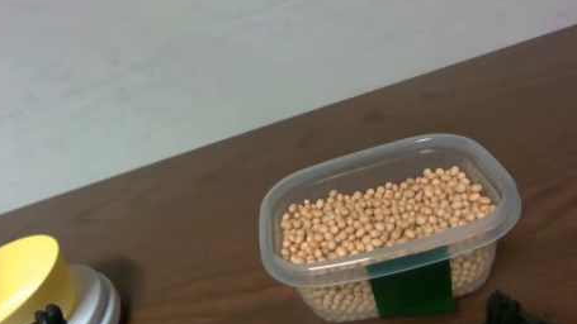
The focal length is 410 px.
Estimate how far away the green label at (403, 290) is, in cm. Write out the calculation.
Actual size ≈ 4.6 cm
Edges: (374, 298), (450, 279)
Apparent size = √((450 - 374)² + (298 - 279)²) = 78 px
Distance = focal length × actual size / apparent size = 410 × 4.6 / 78 = 24.2 cm
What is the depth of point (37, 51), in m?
0.546
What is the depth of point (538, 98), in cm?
43.7
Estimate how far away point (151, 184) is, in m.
0.582
